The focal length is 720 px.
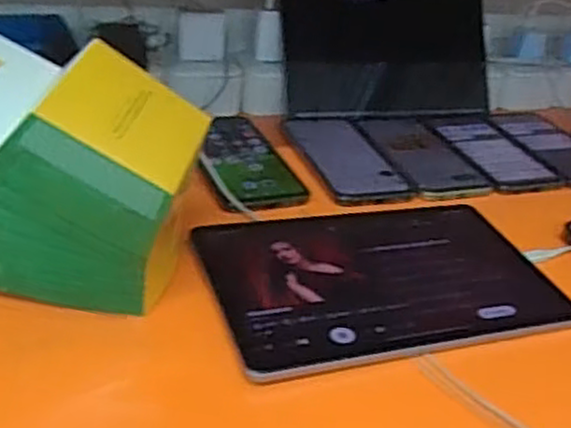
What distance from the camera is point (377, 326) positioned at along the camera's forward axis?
1.534 feet

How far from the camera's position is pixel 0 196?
0.436 m

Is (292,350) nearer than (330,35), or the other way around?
(292,350)

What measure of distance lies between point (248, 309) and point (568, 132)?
0.488m

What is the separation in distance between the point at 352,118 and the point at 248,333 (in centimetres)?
37.9

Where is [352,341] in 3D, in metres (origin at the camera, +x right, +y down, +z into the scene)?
(0.043, 0.081, 0.455)

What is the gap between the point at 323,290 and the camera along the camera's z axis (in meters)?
0.493

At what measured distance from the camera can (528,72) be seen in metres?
0.867

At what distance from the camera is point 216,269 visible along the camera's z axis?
0.501 meters

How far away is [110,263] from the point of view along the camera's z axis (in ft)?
1.495

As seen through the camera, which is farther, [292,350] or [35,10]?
[35,10]

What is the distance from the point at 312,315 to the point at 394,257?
10.3 cm

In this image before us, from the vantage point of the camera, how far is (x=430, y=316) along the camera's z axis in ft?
1.583

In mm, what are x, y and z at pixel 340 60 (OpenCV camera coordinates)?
(60, -166, 780)

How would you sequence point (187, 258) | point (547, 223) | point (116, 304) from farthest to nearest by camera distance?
point (547, 223) > point (187, 258) > point (116, 304)

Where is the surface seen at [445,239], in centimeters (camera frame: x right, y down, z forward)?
(12.9, 2.1, 57.6)

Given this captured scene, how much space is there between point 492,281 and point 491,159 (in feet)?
0.714

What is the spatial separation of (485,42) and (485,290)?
433 millimetres

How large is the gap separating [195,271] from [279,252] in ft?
0.208

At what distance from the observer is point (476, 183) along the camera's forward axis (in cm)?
67.2

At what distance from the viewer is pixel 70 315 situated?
0.472 meters

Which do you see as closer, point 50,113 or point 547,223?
point 50,113

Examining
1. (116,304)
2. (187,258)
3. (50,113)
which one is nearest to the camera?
(50,113)
